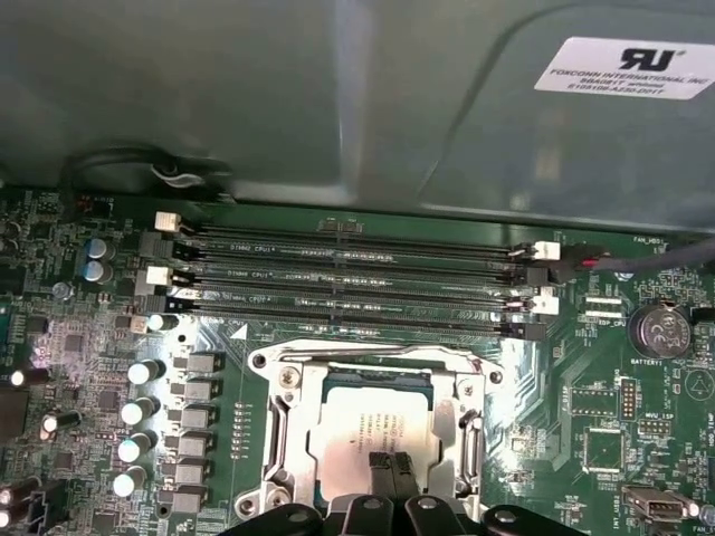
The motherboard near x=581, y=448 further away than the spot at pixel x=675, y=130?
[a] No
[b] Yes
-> [b]
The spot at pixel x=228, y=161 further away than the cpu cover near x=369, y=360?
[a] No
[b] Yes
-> [a]
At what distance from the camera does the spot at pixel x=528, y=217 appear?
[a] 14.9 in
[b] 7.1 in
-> [b]
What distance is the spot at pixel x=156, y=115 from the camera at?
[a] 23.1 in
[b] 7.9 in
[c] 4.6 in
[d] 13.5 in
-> [c]
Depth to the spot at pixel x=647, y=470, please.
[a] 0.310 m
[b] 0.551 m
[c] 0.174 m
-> [c]
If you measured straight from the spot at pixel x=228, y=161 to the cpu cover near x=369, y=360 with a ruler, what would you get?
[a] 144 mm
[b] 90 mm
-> [b]
